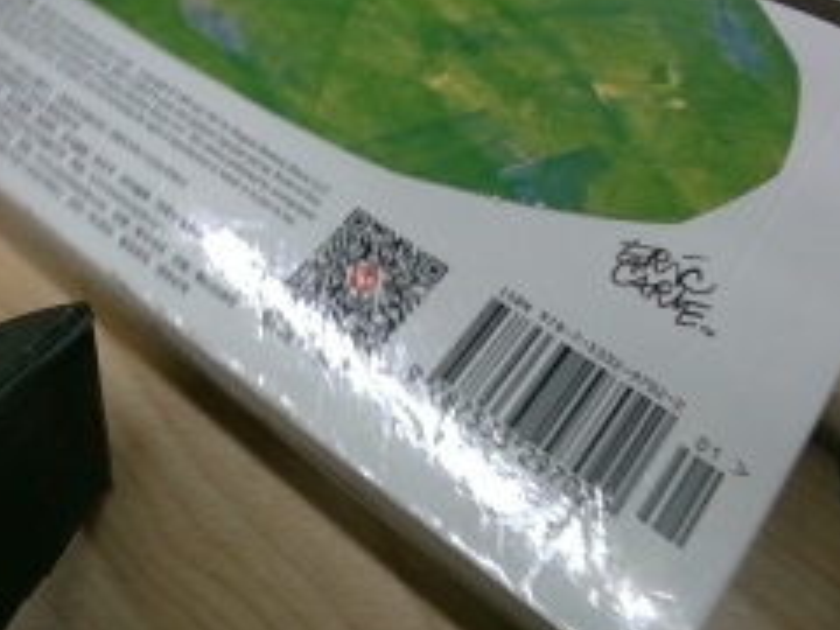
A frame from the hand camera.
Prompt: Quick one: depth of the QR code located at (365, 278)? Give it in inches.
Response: ~3.3 in

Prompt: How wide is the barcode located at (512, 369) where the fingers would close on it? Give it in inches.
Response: ~0.4 in

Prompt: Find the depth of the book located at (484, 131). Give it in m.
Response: ~0.092 m

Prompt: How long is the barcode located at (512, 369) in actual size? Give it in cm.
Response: ~2.2 cm

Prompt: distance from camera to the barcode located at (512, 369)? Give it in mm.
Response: ~78 mm

